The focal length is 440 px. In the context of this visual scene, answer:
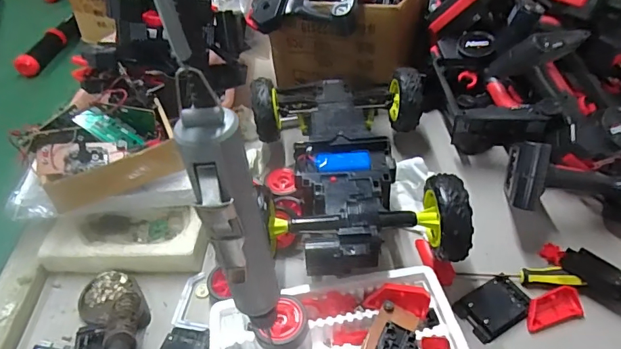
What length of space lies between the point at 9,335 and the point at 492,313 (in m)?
0.55

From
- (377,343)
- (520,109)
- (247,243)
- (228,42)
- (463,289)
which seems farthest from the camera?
(228,42)

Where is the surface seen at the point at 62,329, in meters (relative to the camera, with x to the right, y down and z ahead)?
(-0.293, 0.183, 0.518)

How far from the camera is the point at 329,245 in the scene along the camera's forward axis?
18.24 inches

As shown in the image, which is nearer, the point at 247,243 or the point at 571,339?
the point at 247,243

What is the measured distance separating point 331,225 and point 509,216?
0.27m

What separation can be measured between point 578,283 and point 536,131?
210 mm

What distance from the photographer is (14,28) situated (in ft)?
3.85

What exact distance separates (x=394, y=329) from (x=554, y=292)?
0.649ft

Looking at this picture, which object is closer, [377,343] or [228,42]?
[377,343]

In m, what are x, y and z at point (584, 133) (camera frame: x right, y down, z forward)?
(0.365, -0.054, 0.584)

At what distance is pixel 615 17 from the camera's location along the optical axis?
2.084 feet

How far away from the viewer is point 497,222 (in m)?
0.58

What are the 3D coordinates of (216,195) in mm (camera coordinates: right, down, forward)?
(-47, 11, 218)

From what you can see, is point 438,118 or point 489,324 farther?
point 438,118

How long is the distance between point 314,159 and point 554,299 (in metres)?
0.33

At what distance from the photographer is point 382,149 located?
23.16 inches

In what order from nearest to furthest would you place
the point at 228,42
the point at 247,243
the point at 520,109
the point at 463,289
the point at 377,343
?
the point at 247,243
the point at 377,343
the point at 463,289
the point at 520,109
the point at 228,42

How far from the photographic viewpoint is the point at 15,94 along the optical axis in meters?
0.89

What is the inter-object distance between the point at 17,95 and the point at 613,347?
1.06m

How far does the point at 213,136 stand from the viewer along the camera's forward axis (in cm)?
20.8

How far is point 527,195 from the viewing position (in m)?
0.51

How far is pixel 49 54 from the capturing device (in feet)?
3.23
